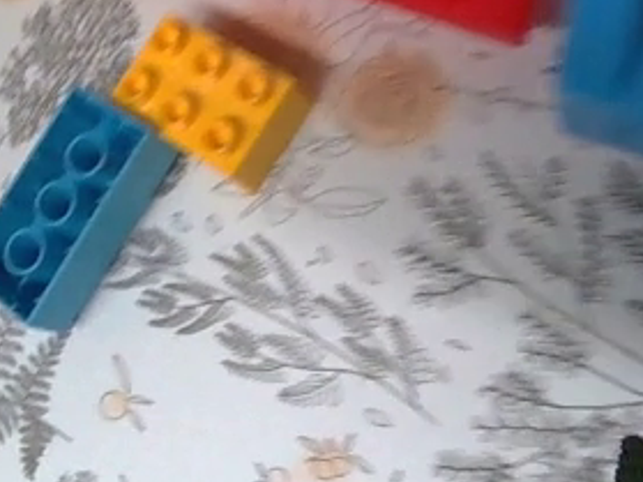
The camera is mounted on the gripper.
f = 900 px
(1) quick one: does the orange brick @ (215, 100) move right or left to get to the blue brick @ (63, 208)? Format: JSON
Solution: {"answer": "left"}
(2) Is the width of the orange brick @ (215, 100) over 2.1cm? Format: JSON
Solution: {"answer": true}
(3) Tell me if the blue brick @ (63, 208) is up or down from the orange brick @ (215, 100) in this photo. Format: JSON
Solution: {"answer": "down"}
